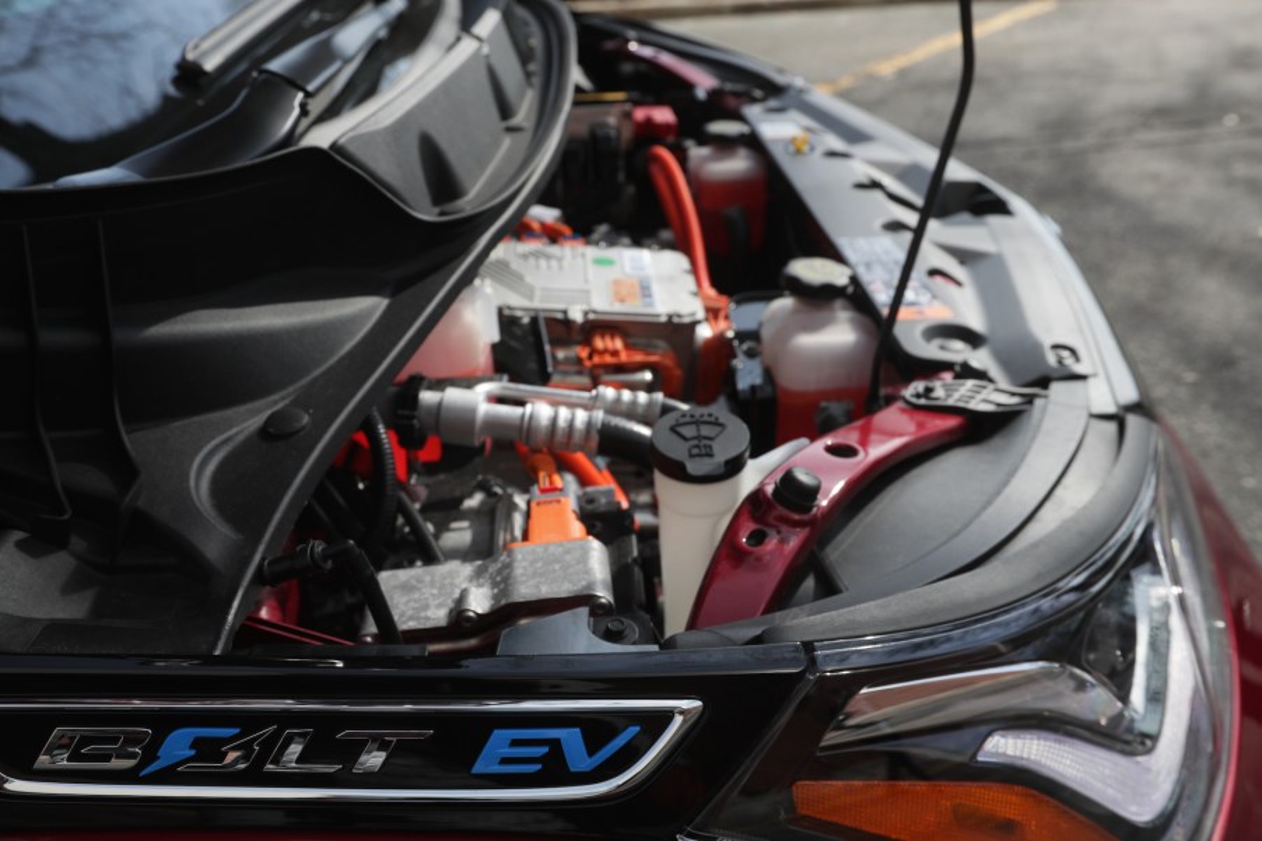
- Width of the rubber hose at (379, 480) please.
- ~0.02 m.
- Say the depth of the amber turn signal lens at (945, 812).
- ~1.03 m.
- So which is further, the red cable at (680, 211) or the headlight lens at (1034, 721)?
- The red cable.
